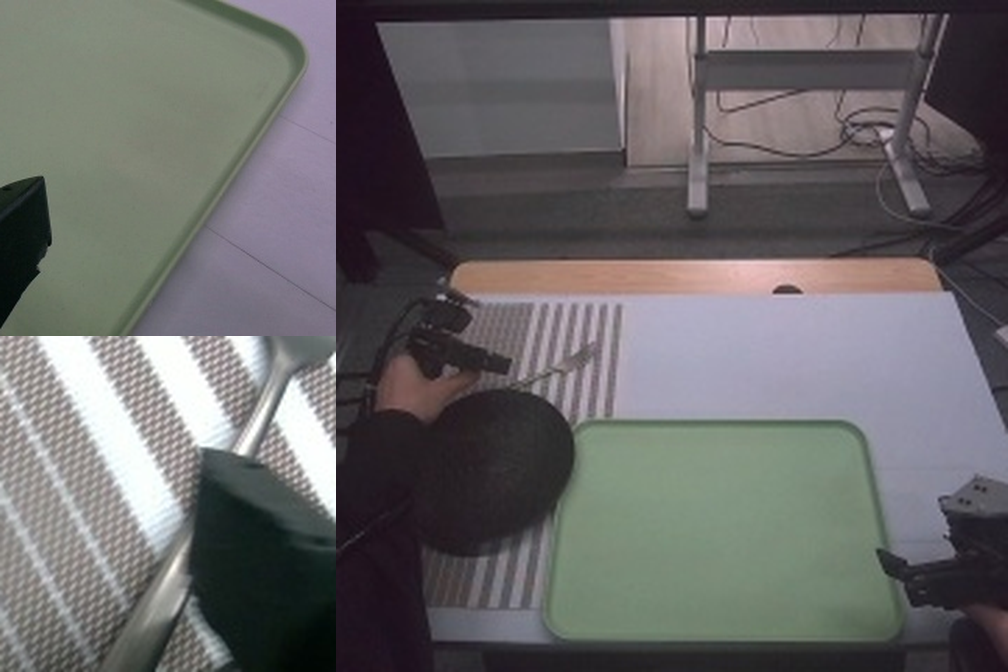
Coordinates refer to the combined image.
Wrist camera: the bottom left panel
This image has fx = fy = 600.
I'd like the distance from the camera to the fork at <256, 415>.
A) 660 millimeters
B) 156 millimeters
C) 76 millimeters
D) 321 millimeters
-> B
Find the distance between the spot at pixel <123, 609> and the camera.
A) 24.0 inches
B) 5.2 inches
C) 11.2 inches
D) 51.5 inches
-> B
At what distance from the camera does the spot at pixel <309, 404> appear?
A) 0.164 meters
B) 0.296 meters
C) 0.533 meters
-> A
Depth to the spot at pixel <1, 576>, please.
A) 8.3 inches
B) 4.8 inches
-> B
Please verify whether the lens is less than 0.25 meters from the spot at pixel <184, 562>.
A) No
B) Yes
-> B
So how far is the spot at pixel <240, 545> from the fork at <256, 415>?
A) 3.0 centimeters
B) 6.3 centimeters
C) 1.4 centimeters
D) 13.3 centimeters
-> B
